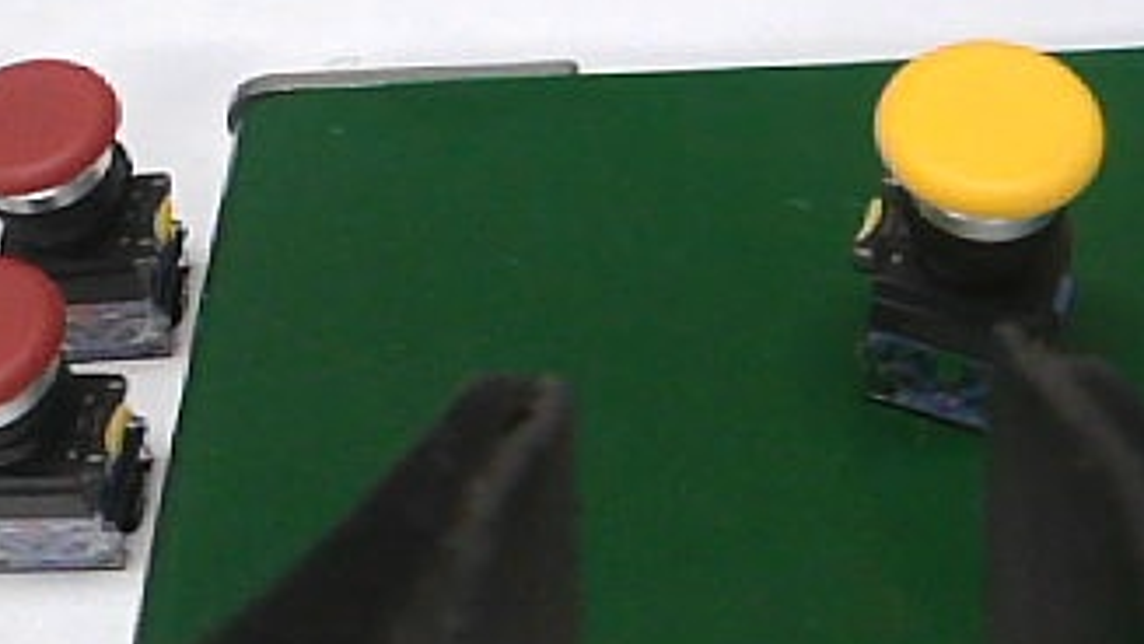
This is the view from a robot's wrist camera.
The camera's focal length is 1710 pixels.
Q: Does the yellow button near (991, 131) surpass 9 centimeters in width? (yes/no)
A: no
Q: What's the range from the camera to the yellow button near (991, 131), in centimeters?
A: 29.6 centimeters
